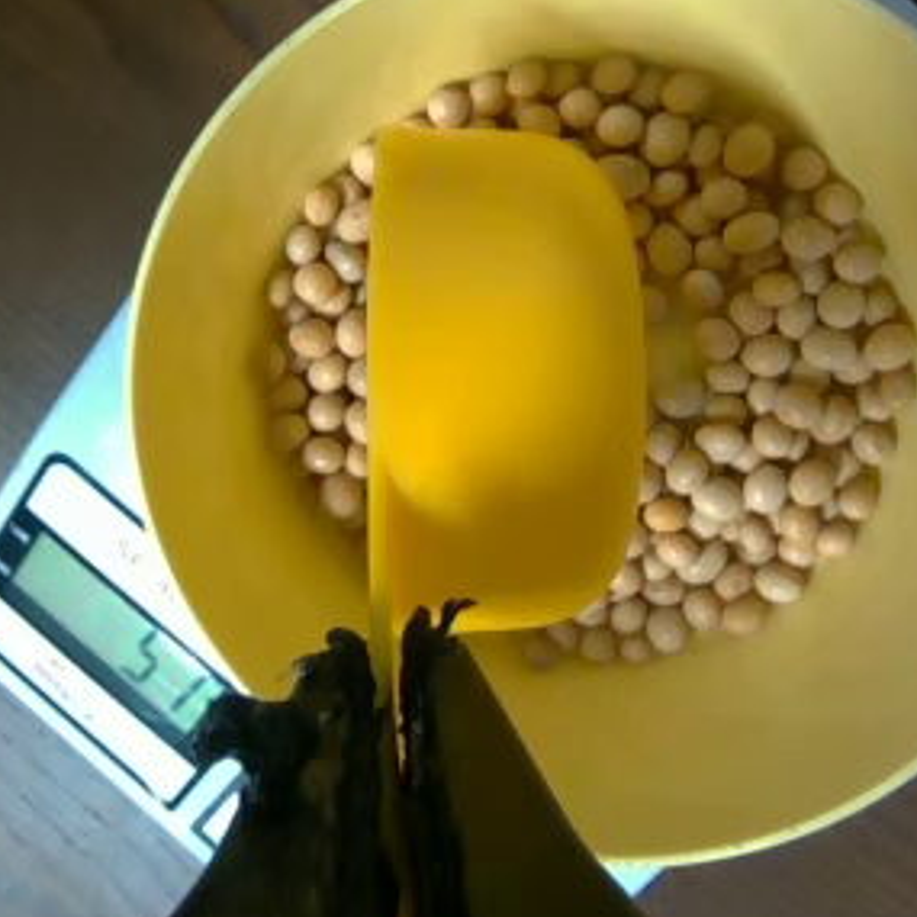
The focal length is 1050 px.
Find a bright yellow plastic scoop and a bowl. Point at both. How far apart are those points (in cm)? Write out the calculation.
Bright yellow plastic scoop: at (506, 323), depth ≈ 11.6 cm
Bowl: at (712, 748), depth ≈ 14.8 cm
Difference across the image ≈ 6.9 cm
Depth difference = 14.8 - 11.6 = 3.2 cm
Distance = √(difference across the image² + depth difference²) = √(6.9² + 3.2²) = 7.6 cm
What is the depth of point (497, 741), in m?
0.072
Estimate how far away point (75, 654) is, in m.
0.231
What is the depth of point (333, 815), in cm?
6.9
